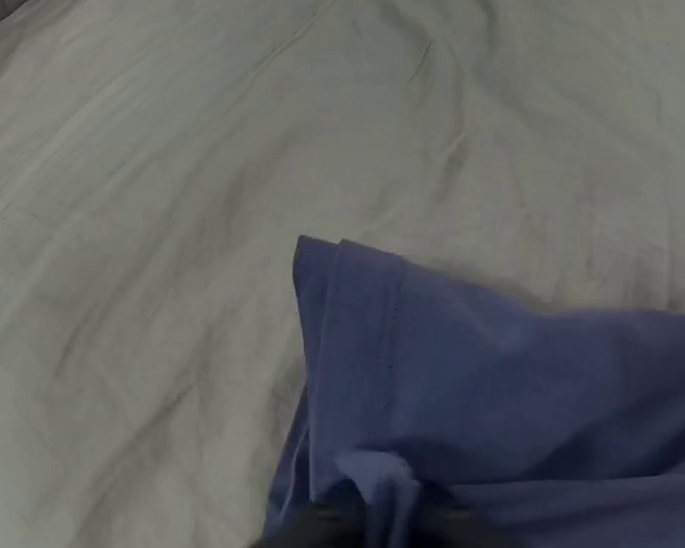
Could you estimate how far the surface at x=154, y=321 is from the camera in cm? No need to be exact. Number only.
15
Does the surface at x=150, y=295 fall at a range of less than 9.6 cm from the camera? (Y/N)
N
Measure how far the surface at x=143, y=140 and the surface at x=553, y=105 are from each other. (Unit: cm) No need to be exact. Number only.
24
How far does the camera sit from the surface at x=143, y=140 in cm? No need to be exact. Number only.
21
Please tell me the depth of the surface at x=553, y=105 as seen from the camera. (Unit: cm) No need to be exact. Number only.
22
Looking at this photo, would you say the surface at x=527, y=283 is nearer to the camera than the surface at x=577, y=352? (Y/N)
N
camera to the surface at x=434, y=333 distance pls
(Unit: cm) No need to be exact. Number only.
14
